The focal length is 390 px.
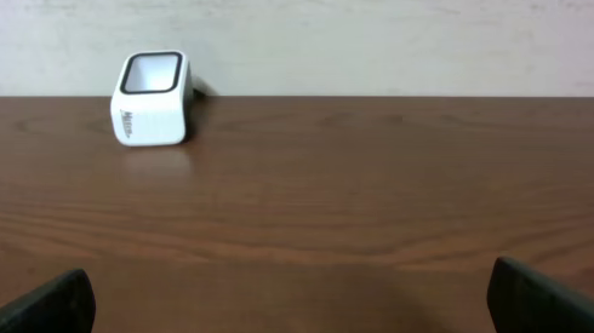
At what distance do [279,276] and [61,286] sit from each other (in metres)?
0.237

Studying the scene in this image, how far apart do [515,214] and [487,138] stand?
0.149 meters

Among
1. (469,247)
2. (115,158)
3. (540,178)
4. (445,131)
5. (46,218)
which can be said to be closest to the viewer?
(469,247)

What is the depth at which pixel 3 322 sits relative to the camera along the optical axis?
69mm

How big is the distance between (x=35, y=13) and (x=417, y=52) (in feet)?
1.844

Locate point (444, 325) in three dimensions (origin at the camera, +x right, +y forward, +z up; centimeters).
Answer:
(10.0, 27.3, -10.8)

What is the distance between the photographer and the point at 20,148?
49.0cm

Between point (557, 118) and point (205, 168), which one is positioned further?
point (557, 118)

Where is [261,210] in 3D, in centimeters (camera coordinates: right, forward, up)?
(-3.5, 38.0, -4.2)

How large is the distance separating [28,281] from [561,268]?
423mm

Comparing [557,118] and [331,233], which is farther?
[557,118]

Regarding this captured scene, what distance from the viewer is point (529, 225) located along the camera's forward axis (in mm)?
356

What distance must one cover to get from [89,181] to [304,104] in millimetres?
309

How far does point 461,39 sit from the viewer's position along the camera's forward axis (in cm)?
55.0

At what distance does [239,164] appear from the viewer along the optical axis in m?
0.449

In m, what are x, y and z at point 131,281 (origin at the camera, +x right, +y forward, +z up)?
(-0.131, 0.308, -0.091)

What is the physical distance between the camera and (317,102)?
1.930 feet

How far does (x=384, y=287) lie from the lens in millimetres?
300

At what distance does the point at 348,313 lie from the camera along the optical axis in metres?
0.282

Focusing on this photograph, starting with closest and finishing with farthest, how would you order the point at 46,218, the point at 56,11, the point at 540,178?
the point at 46,218
the point at 540,178
the point at 56,11

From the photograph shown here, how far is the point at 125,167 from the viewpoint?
1.469 feet

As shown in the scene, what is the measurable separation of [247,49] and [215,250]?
34.0 centimetres

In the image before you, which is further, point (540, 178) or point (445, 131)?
point (445, 131)
